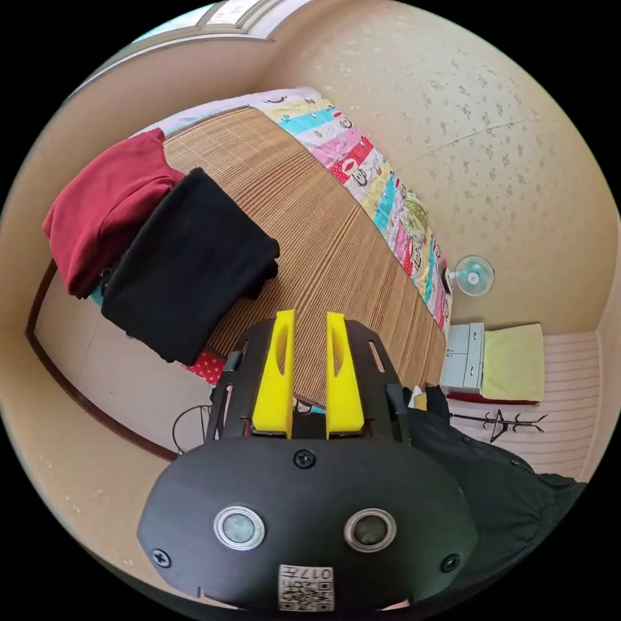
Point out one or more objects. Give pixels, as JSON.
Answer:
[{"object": "dark red garment", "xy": [106, 207]}, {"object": "pale cabinet", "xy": [463, 356]}, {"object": "small fan", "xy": [473, 276]}, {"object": "yellow-green cloth", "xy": [514, 363]}, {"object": "patchwork quilt", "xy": [381, 187]}, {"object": "woven mat", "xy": [336, 246]}]

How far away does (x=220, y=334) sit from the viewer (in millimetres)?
451
